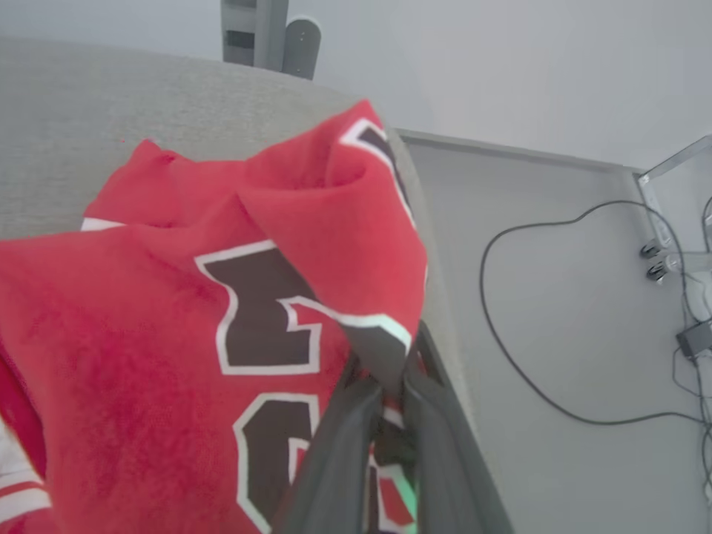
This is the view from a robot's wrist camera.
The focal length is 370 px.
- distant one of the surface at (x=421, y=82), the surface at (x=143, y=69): surface at (x=421, y=82)
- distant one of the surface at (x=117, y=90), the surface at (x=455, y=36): surface at (x=455, y=36)
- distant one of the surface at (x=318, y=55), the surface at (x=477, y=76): surface at (x=477, y=76)
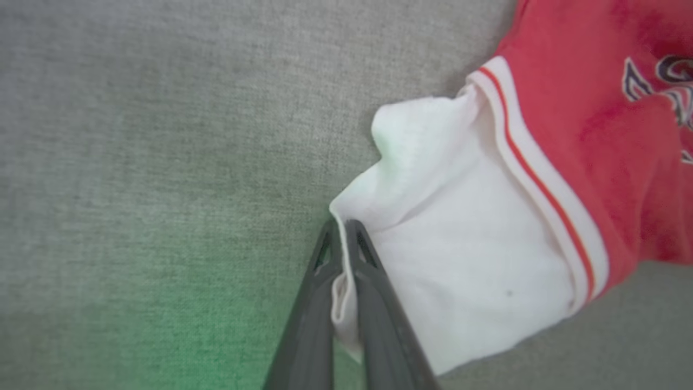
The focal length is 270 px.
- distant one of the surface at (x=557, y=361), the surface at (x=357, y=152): surface at (x=557, y=361)
